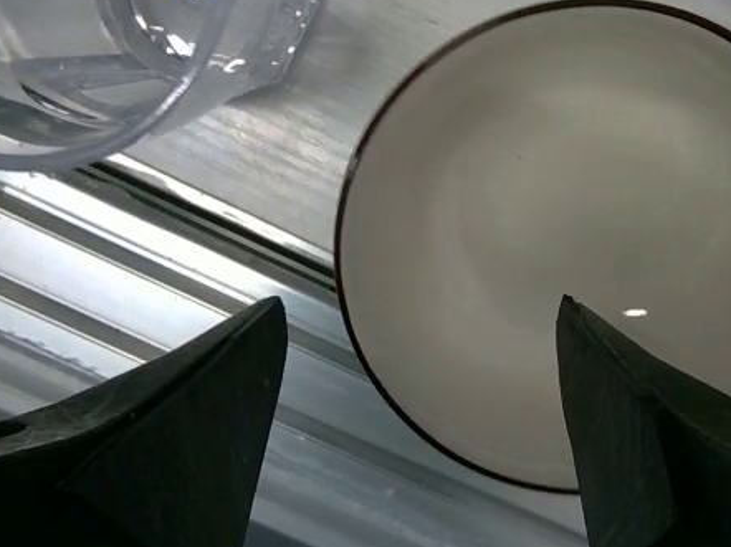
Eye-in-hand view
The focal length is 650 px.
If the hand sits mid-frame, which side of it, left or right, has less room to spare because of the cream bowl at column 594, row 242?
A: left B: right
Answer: B
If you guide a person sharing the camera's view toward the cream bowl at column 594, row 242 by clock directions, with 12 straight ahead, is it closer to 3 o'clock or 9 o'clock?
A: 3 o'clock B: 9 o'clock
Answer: A
